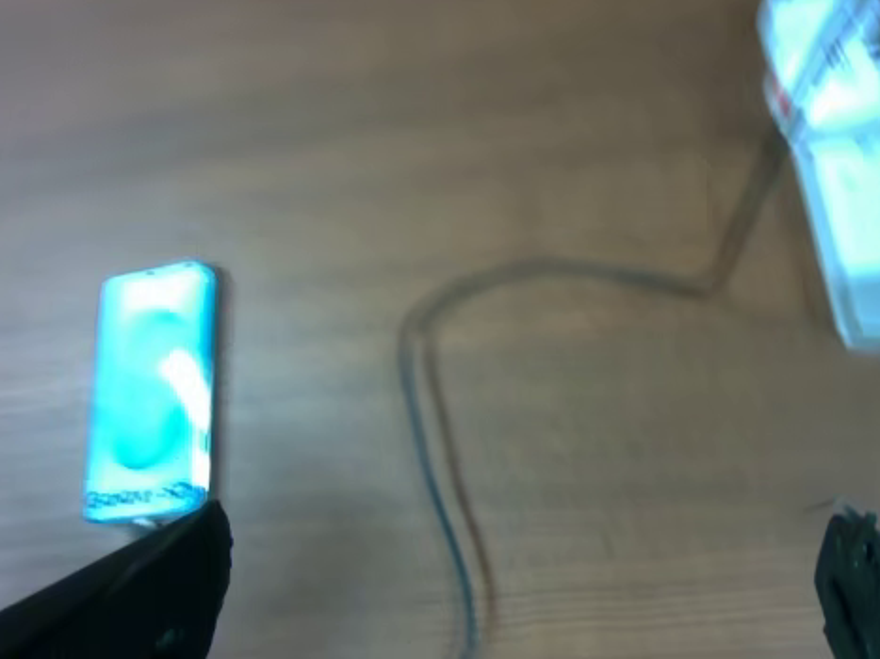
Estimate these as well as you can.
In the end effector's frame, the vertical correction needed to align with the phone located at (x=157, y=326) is 8.2cm down.
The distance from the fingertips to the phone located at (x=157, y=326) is 34.2cm.
